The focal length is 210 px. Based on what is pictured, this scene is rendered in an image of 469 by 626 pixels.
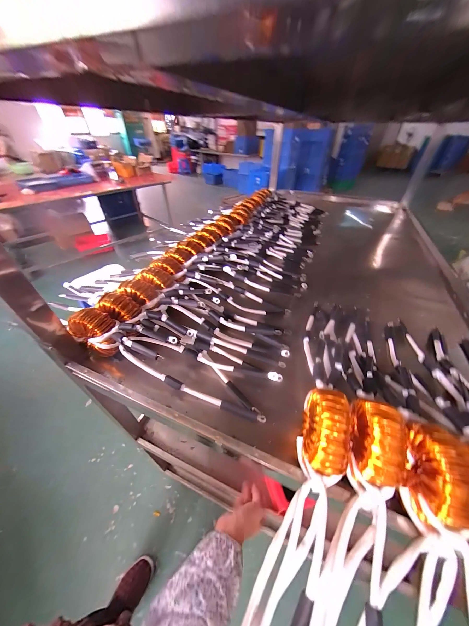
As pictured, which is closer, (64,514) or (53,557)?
(53,557)

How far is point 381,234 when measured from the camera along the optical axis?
1.105 meters

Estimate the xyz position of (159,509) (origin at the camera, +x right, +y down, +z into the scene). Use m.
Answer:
(-0.338, 0.882, 0.936)

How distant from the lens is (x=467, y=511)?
0.187m

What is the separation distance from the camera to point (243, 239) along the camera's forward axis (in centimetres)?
69.6

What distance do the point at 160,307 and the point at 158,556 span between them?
1053 mm

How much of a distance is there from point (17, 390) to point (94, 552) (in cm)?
164.8

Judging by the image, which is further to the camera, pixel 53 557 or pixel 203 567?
pixel 53 557

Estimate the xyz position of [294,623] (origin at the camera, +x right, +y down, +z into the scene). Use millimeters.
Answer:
(53, 277, 186)

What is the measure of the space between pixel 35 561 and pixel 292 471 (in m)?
1.282

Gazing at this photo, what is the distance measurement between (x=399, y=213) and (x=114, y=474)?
2.066 meters

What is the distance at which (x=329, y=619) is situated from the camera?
17.6 cm

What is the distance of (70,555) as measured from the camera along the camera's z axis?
0.828 m

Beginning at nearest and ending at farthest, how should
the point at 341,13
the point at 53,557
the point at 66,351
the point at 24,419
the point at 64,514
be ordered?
the point at 341,13 → the point at 66,351 → the point at 53,557 → the point at 64,514 → the point at 24,419

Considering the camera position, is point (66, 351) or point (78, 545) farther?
point (78, 545)

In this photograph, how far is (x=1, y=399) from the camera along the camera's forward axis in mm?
1719

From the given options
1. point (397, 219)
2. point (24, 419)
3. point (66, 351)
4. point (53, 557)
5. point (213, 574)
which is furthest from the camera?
point (24, 419)

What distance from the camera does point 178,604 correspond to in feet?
0.887

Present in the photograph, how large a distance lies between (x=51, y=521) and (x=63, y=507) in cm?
5.2

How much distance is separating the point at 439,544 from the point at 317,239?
2.805 ft

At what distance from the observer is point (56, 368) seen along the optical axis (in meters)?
1.944

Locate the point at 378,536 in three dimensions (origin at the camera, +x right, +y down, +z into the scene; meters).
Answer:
(0.139, 0.216, 0.201)

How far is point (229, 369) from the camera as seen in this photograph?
37.2cm
